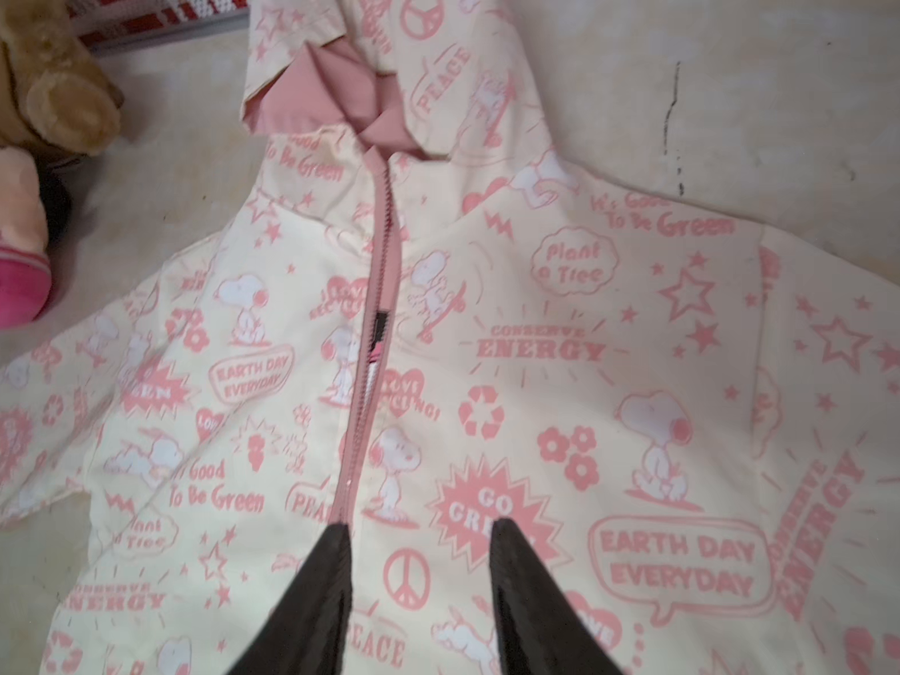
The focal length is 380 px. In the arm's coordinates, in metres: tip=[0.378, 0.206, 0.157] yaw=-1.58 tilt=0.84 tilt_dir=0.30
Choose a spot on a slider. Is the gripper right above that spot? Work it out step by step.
Slider: pixel (380, 332)
Going straight down, the gripper lands at: (495, 512)
Error right in the image: about -0.074 m
Error up in the image: about 0.107 m
Image right, in the arm's axes = (cos(yaw), sin(yaw)) = (cos(-1.58), sin(-1.58)) = (-0.009, -1.000)
Image up, in the arm's axes = (-sin(yaw), cos(yaw)) = (1.000, -0.009)
Move = error right * image right + error up * image up = -0.074 * (-0.009, -1.000) + 0.107 * (1.000, -0.009) = (0.108, 0.073) m
Goal = tip + move = (0.378, 0.206) + (0.108, 0.073) = (0.486, 0.279) m
Length of the move = sqrt(0.108^2 + 0.073^2) = 0.130 m
Lined up (within 0.02 m)? 0.130 >= 0.02, so no
